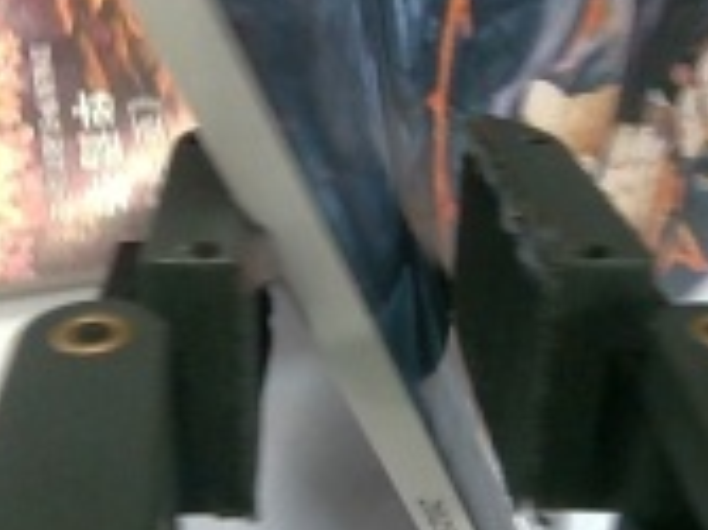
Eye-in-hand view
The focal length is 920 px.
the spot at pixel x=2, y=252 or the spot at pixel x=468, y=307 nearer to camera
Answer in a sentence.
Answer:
Of the spot at pixel x=2, y=252 and the spot at pixel x=468, y=307, the lower depth value goes to the spot at pixel x=468, y=307.
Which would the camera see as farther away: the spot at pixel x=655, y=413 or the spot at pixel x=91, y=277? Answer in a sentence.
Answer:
Between the spot at pixel x=655, y=413 and the spot at pixel x=91, y=277, the greater distance from the camera belongs to the spot at pixel x=91, y=277.
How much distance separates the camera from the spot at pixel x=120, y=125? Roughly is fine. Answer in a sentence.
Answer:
The camera depth at the spot at pixel x=120, y=125 is 16 centimeters.
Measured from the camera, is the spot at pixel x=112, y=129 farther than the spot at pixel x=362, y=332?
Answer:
yes
